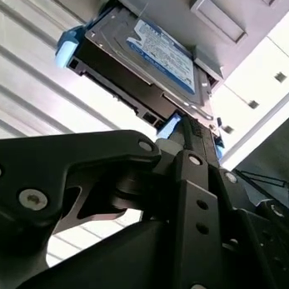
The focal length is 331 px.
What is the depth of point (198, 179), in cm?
11.0
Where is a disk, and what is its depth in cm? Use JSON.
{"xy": [153, 54], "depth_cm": 23.5}
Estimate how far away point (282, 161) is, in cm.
136.0
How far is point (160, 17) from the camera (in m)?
0.308
